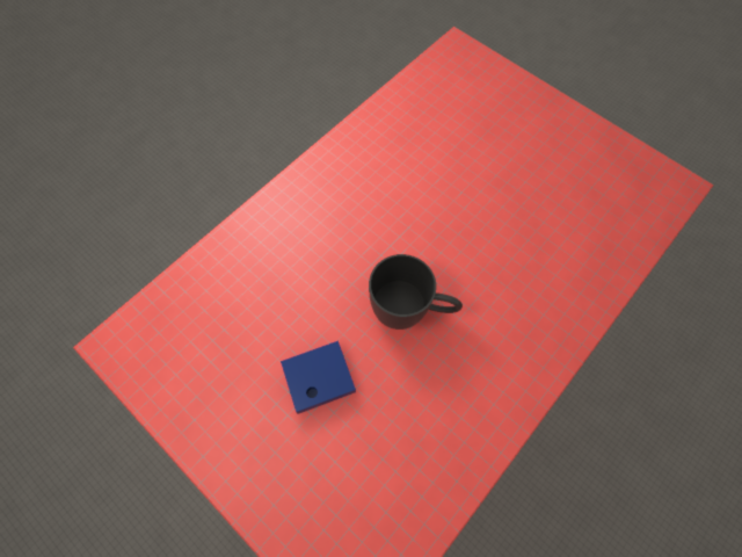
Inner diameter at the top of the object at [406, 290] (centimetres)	8.6 cm
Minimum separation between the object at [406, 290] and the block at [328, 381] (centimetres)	6.5 cm
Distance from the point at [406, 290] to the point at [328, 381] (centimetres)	18.0 cm
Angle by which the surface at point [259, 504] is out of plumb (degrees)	90°
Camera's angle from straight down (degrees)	23°
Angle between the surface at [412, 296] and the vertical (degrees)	90°
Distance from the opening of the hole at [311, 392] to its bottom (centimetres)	1.4 cm
